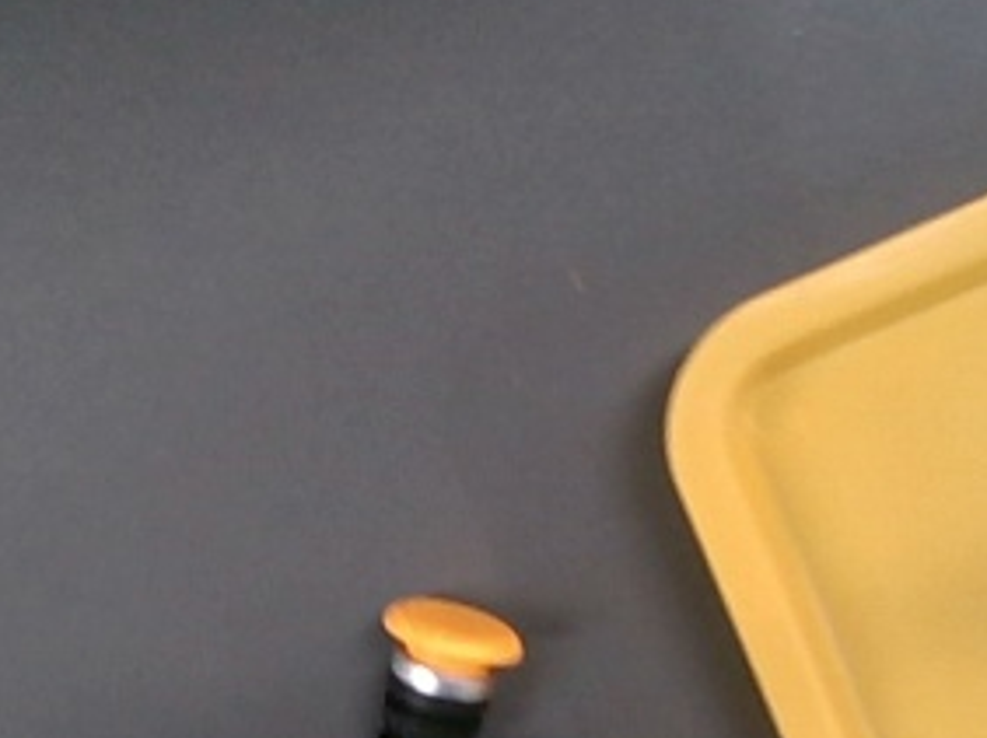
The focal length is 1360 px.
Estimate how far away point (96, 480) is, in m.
0.392
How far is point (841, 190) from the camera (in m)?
0.364
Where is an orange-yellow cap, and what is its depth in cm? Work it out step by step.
Location: (456, 638)
Edge pixels: (387, 615), (520, 660)
Span in pixels = √((520 - 387)² + (660 - 615)²) = 140 px
True span ≈ 3.8 cm
Distance = focal length × true span / span in pixels = 1360 × 3.8 / 140 = 36.9 cm
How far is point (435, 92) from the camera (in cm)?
36.5
